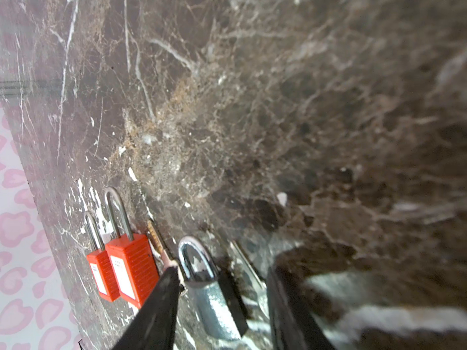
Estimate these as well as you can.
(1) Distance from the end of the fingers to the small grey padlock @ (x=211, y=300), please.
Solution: about 1.1 inches
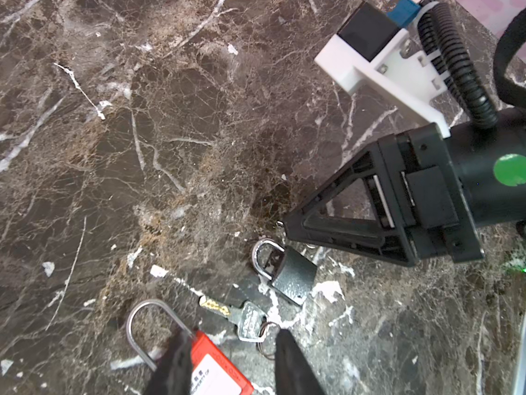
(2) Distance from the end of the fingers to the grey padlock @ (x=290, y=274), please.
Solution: about 5.7 inches
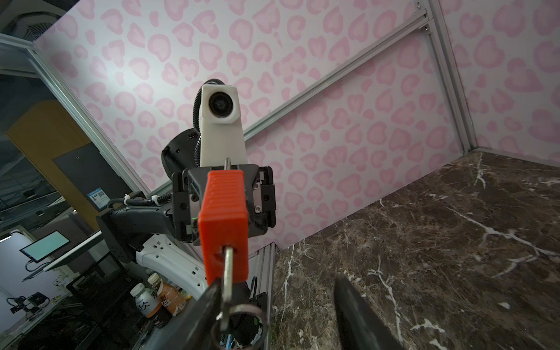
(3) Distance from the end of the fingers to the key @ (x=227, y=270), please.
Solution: about 1.1 inches
